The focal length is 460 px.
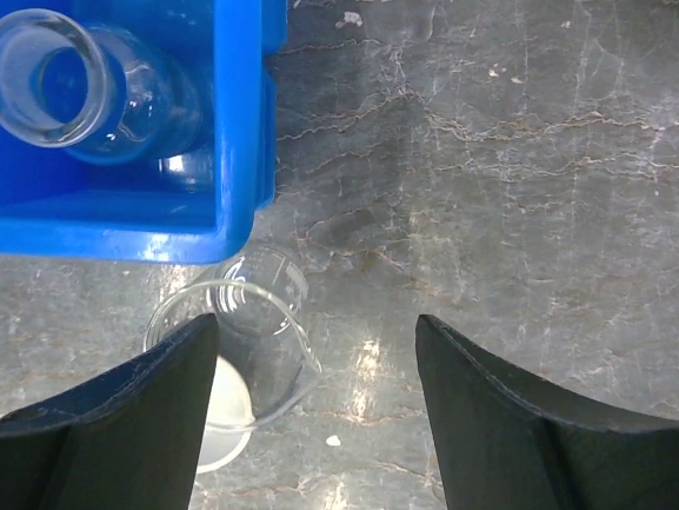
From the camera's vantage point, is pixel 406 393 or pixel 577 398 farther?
pixel 406 393

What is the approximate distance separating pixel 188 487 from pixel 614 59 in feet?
0.743

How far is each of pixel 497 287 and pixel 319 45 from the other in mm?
137

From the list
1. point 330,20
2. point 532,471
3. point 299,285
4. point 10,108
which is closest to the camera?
point 532,471

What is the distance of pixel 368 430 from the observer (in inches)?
9.43

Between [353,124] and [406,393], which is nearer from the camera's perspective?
[353,124]

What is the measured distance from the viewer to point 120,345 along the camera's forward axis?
228mm

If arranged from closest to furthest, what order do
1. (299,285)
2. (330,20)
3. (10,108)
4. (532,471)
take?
(532,471) < (10,108) < (330,20) < (299,285)

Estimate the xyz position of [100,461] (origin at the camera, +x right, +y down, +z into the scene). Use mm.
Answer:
(-37, 32, 69)

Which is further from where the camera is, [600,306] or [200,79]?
[600,306]

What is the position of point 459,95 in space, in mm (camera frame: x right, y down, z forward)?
(52, -69, 202)

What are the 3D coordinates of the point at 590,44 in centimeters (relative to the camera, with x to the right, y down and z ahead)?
(10.5, -8.9, 19.7)

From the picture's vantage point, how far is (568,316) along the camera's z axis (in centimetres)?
22.5

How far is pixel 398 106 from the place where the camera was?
20.2 cm

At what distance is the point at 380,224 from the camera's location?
214mm

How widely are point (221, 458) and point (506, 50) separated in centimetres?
22.5

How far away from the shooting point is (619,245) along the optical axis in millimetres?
217

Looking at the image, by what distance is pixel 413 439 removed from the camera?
0.241 metres

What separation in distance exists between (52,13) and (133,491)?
118mm

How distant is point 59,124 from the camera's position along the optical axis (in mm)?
127

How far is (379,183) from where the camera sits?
8.27 inches

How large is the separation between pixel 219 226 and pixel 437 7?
0.137 metres

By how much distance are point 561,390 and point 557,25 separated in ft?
0.556
